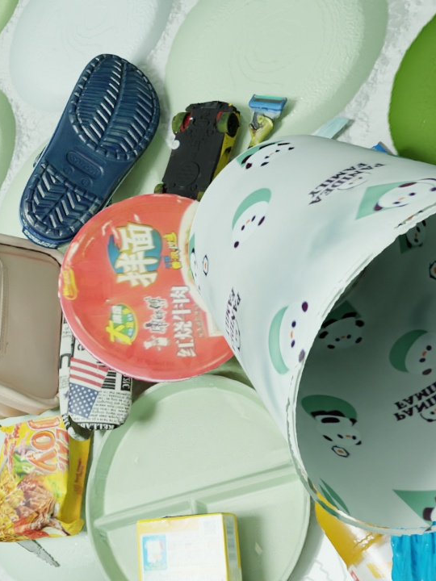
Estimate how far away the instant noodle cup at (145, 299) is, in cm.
71.7
